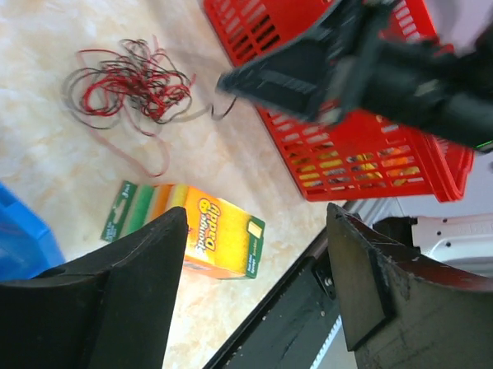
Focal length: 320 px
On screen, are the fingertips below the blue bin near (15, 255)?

no

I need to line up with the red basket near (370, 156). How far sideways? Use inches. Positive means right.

+6.4

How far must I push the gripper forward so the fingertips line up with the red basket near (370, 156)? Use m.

0.230

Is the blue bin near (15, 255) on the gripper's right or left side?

left

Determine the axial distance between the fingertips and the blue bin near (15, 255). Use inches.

1.3

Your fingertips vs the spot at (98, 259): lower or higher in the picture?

higher

